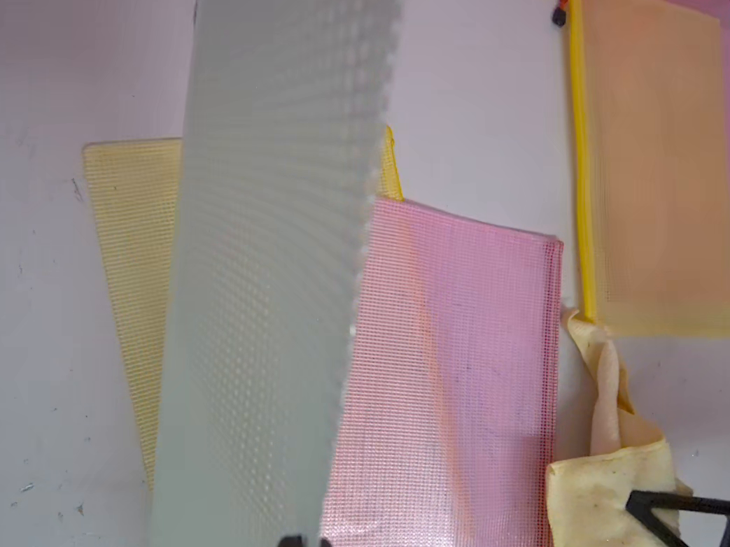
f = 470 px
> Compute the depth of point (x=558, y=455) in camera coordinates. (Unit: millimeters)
About 447 millimeters.
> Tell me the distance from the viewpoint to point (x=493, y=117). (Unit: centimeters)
About 45.8 centimeters.
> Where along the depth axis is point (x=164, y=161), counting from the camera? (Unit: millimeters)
About 316 millimeters.
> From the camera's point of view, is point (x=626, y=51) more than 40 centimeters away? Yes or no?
Yes.
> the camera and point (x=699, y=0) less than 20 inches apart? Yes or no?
No.
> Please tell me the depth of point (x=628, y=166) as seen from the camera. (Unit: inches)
About 20.8 inches.
